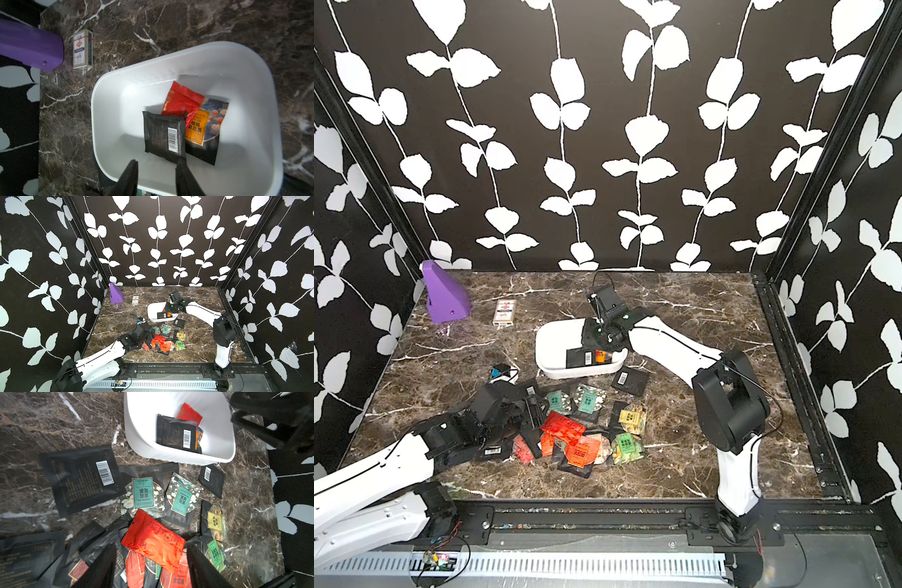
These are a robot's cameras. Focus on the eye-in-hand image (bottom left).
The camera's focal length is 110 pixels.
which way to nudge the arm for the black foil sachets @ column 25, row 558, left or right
left

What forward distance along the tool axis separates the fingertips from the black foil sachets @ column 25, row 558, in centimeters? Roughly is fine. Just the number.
1

